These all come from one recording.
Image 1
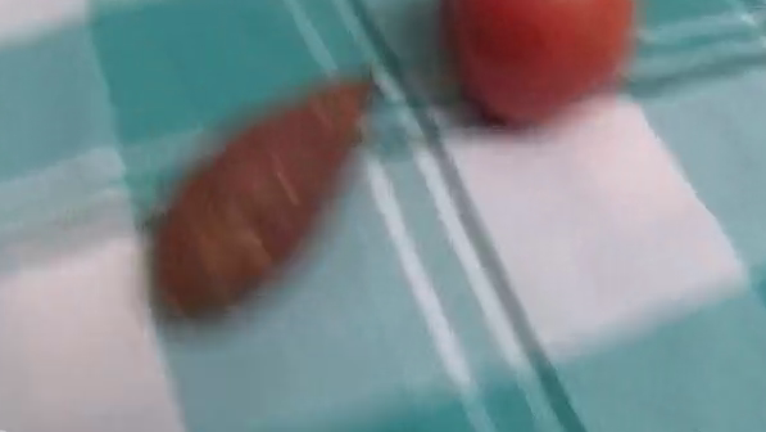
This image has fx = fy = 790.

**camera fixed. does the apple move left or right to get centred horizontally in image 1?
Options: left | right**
left

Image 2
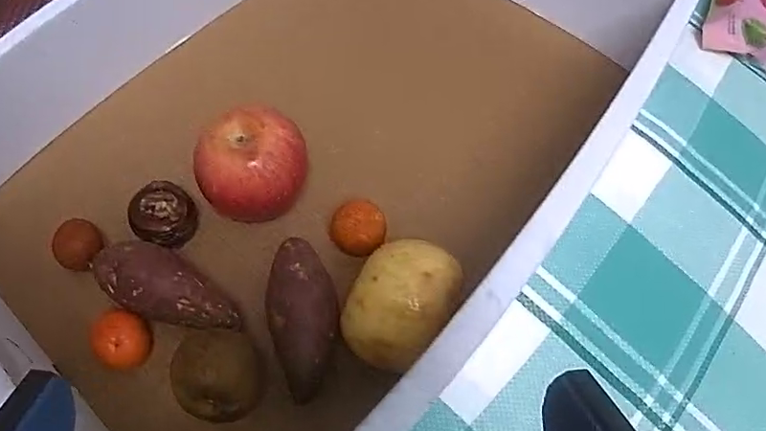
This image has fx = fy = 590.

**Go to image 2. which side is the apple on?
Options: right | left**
left

